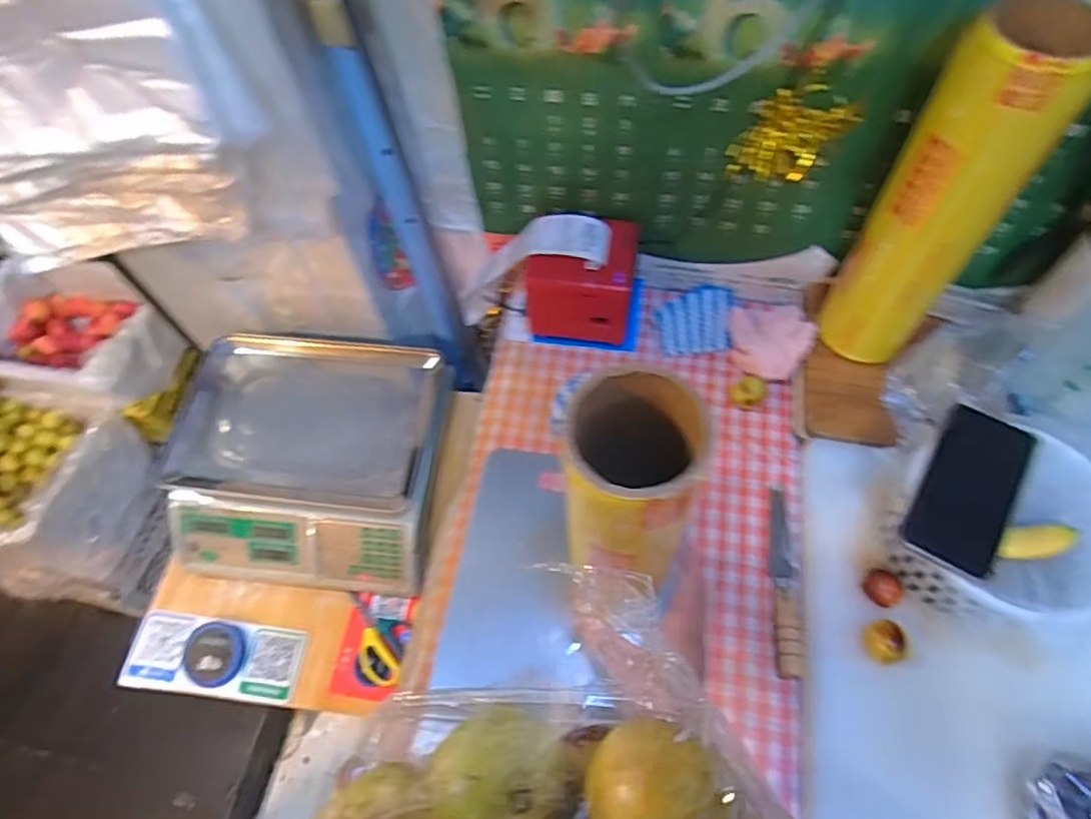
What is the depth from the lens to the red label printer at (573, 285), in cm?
78.6
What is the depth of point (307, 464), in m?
0.812
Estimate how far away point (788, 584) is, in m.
0.650
